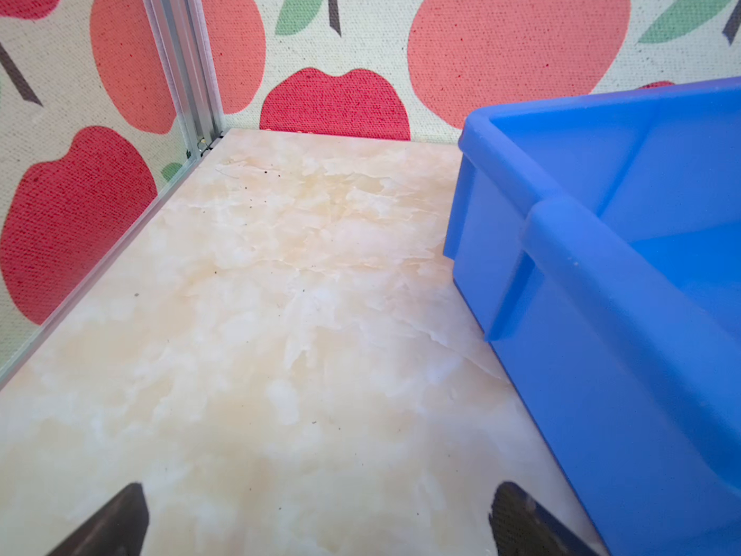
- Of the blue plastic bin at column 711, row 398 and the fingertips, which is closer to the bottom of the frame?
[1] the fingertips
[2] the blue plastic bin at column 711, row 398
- [1]
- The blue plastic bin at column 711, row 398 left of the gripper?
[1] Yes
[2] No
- [2]
